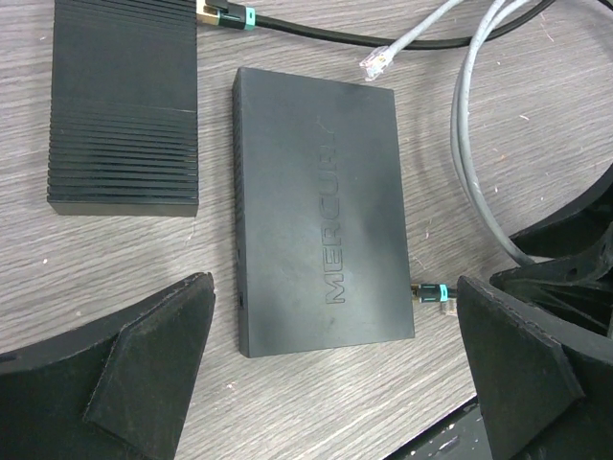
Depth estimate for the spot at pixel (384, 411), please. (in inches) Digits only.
10.0
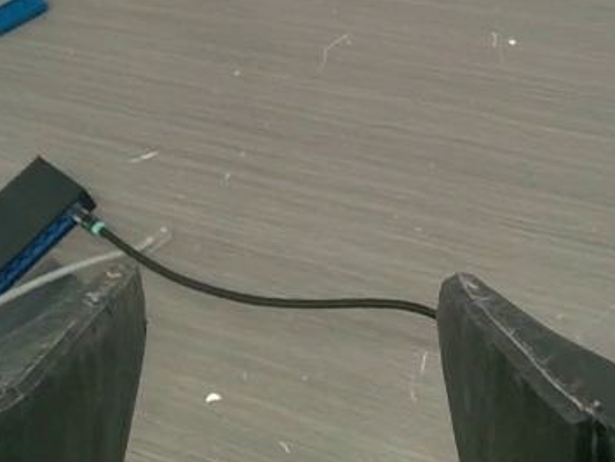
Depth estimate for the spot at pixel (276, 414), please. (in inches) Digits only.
21.1
